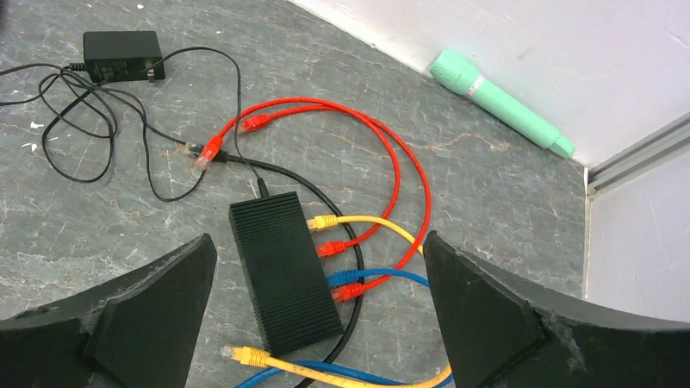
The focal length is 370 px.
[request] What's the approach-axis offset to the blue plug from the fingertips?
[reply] 0.080m
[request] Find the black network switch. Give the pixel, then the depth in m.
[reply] <285, 272>, 0.327m
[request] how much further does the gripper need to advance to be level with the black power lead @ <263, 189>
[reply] 0.160m
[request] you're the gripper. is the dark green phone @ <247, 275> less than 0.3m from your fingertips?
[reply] I can't answer that: there isn't a dark green phone in the photo.
